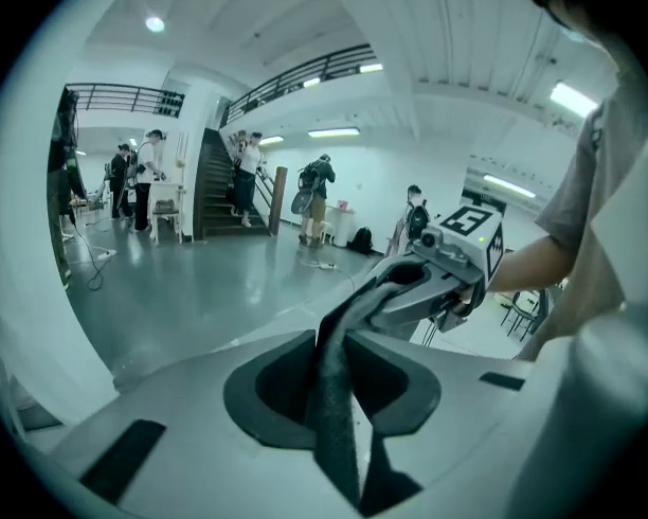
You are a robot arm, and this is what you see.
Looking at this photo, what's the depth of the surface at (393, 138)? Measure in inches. approx. 95.9 inches
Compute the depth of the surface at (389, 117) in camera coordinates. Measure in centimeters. approx. 205.6 centimeters
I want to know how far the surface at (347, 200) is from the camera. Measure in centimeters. approx. 324.7 centimeters
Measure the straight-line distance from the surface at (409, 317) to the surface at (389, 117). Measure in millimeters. approx. 3320 millimeters
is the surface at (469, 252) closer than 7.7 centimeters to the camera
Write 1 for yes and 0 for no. 0
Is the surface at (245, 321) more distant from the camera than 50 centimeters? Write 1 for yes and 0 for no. 1
